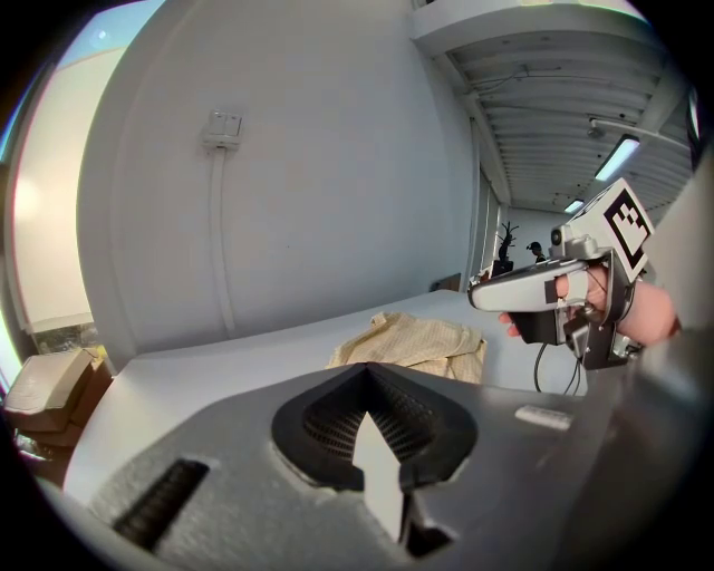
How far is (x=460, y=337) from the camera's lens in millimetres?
267

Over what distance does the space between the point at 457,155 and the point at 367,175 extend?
1.06 metres

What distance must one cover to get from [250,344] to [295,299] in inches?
7.08

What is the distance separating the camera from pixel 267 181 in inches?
14.29

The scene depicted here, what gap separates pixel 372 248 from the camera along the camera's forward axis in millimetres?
638

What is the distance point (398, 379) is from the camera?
77mm

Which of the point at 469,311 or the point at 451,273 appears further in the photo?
the point at 451,273

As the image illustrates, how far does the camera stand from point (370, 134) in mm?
512

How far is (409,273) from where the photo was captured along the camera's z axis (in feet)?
2.77

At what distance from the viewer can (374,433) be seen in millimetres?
166

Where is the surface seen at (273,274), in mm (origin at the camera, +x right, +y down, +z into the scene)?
(-238, -20, 429)

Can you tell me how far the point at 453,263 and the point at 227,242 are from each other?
4.613ft

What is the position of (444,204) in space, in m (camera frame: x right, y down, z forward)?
(0.540, -0.505, 0.972)

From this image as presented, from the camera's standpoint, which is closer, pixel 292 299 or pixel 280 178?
pixel 280 178

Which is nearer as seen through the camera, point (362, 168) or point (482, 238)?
point (362, 168)

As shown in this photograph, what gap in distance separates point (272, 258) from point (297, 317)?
0.19 m

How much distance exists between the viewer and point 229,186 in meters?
0.31

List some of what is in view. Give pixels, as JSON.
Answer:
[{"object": "pants", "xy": [415, 340]}]
